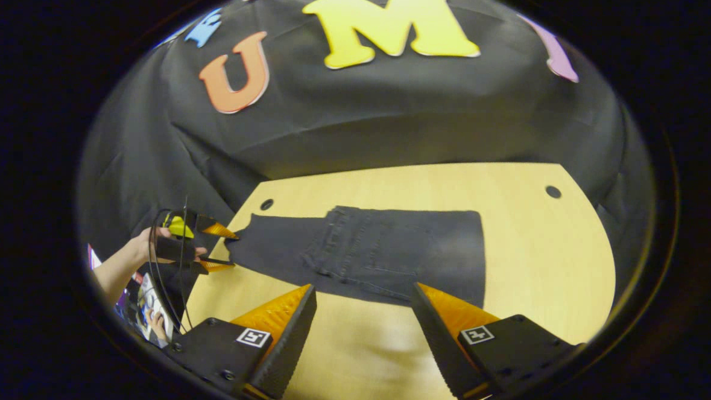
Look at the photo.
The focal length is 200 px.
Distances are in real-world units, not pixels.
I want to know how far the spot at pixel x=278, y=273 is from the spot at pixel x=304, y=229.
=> 14.1 cm
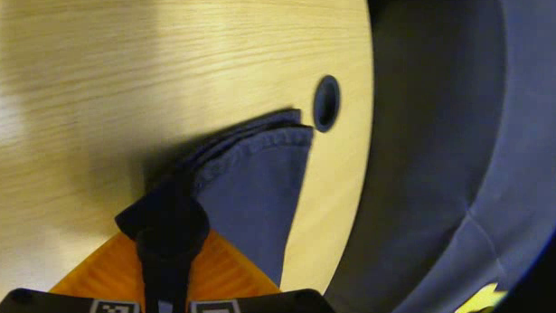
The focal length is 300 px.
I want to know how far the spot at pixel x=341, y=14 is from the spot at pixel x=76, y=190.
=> 31.4 cm
